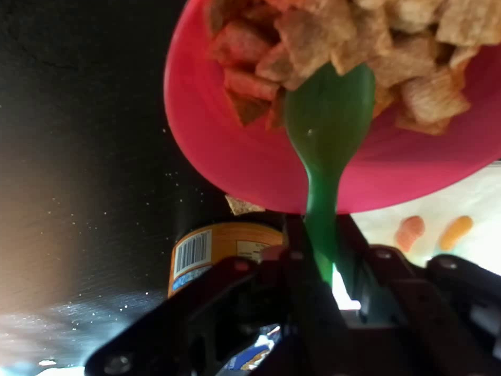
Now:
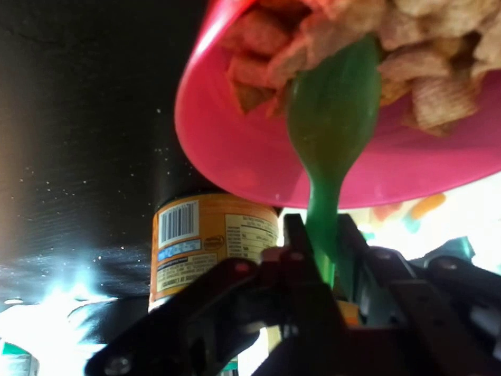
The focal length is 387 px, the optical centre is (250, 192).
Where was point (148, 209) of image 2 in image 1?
[166, 245]
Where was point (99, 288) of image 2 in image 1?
hidden
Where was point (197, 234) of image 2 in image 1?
[209, 261]
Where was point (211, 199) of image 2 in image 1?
[224, 228]
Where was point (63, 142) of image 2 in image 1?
[82, 169]
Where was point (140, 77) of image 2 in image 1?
[144, 97]
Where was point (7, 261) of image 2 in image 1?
[39, 310]
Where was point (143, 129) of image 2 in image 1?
[152, 151]
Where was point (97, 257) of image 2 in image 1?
[123, 306]
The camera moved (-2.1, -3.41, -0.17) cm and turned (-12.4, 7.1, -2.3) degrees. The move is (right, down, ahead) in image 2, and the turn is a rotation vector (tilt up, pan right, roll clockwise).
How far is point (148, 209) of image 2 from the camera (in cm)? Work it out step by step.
In image 1: (166, 245)
Lens distortion: small
Corrected for the turn = (166, 245) rotated by (12.4, -7.1, 2.3) degrees = (114, 157)
Disparity in y = 157 − 209 = -52 px
Pixels from centre = 157 − 192 = -35 px
Depth = (focal length × move down − pixels from centre × move ahead) ÷ disparity = (387 × (-3.41) − (-35) × (-0.17)) ÷ (-52) = (-1319.67 − 5.95) ÷ (-52) = -1325.62 ÷ (-52) = 25.5 cm
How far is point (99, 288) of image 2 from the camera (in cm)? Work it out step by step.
In image 1: hidden, so can't triangulate
Estimated depth ≈ 39.5 cm
